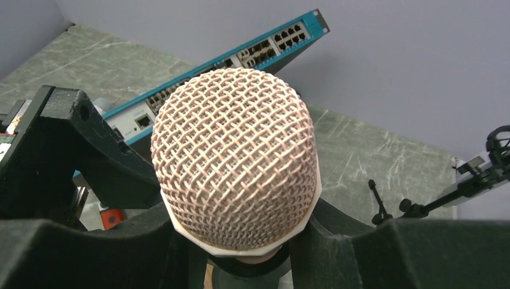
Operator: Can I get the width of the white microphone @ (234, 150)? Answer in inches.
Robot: about 1.8 inches
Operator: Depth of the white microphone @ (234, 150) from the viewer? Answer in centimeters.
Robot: about 6.9 centimeters
